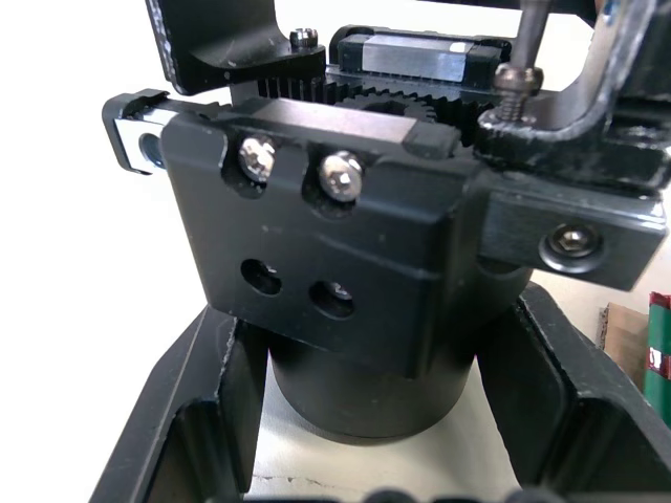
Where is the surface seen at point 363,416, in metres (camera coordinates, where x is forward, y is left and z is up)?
(0.080, -0.005, -0.033)

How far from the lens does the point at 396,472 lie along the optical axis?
0.289ft

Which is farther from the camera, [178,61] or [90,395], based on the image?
[90,395]

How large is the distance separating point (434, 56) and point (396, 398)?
0.201ft

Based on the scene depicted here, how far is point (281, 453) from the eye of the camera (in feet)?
0.30

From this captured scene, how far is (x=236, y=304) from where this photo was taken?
2.53 inches

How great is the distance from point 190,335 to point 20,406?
59 mm

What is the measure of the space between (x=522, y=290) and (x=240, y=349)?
46mm

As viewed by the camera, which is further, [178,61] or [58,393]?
[58,393]

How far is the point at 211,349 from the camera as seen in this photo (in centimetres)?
6.4

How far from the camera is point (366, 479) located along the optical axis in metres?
0.09

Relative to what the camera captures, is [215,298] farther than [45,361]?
No

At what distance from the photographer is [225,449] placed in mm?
62

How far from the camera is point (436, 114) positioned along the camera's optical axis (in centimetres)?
6.6

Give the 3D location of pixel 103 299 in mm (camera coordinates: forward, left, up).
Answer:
(115, 66, -14)

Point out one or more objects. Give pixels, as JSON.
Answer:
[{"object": "screw", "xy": [517, 87]}]

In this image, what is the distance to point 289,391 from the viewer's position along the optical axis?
0.281 feet
